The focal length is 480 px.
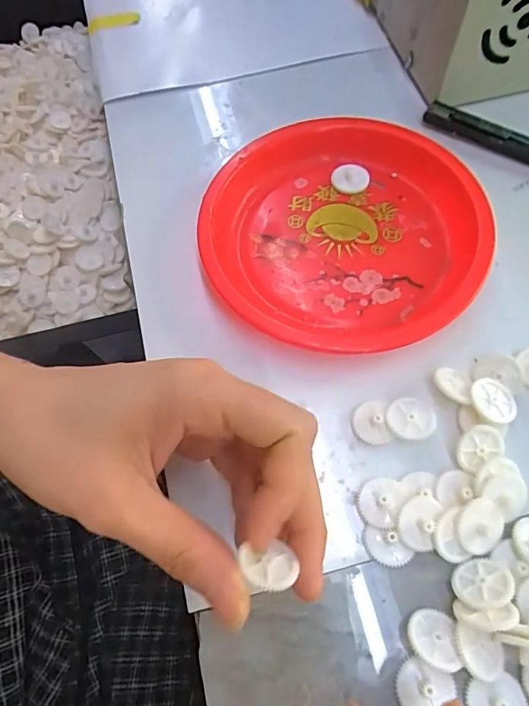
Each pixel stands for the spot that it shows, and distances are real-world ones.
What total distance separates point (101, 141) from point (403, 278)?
39.4 cm

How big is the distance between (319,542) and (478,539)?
2.86 inches

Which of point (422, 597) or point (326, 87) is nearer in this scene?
point (422, 597)

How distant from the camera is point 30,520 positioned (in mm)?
286

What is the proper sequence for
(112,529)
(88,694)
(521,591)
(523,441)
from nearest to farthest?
(112,529) < (521,591) < (523,441) < (88,694)

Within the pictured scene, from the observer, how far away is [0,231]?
17.14 inches

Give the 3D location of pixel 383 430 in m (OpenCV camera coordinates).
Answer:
(0.055, 0.036, 0.220)

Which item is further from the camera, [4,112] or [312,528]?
[4,112]

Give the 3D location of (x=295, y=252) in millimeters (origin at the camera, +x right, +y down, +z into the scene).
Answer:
(17, -57, 269)

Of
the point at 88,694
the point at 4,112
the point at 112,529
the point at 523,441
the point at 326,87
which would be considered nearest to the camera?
the point at 112,529

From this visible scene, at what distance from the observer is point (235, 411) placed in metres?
0.161

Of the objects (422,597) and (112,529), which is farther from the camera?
(422,597)

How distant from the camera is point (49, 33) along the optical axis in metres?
0.571

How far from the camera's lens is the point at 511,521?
0.203 m

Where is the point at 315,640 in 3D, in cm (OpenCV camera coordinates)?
(2.0, 11.5, 19.1)

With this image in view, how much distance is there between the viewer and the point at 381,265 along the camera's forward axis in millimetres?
262

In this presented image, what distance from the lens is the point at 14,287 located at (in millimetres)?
420

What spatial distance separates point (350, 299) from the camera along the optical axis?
0.255 m

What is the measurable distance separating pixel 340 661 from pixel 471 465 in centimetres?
9.5

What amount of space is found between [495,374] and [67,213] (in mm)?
405

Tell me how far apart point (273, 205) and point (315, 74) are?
0.130m

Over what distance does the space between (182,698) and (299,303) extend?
227 millimetres

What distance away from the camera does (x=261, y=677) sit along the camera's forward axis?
187mm
